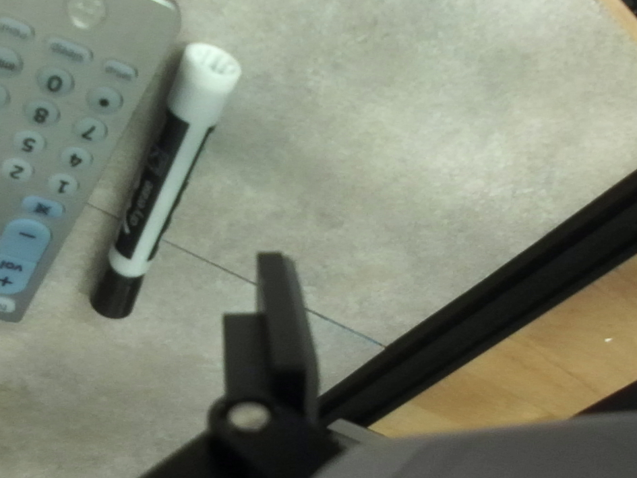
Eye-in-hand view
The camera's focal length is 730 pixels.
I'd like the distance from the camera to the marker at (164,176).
Close to 23.8 cm.

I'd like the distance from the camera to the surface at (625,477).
Close to 7.9 cm.

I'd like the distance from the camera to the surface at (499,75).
Close to 25.5 cm.

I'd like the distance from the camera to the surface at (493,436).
Close to 8.3 cm.

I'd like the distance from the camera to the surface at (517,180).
Close to 29.2 cm.

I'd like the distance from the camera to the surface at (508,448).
Close to 8.2 cm.

